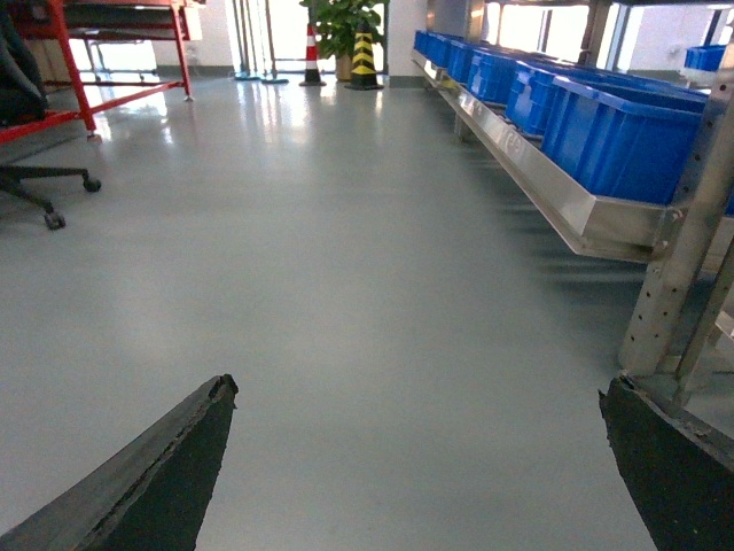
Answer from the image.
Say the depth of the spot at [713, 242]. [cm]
81.6cm
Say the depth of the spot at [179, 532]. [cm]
8.2cm
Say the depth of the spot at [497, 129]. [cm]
132.7cm
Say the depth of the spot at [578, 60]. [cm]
225.6cm
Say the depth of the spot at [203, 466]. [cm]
8.9cm
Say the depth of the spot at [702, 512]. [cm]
7.3cm
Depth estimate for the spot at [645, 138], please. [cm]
77.6cm
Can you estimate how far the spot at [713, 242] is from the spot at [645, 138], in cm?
23.1cm
